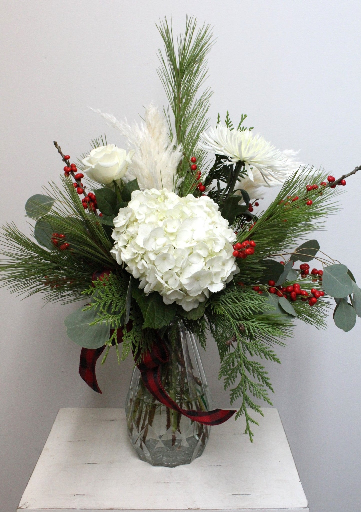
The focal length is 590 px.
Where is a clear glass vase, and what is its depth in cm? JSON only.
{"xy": [162, 420], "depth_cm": 90.7}
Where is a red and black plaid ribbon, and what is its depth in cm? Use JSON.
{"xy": [149, 379], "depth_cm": 85.4}
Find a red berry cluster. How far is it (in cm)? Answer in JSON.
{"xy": [294, 292], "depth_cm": 80.7}
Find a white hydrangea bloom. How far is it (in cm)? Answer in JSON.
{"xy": [175, 246], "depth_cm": 73.9}
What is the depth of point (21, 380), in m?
1.201
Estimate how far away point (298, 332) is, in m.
1.167
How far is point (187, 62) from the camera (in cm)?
91.1
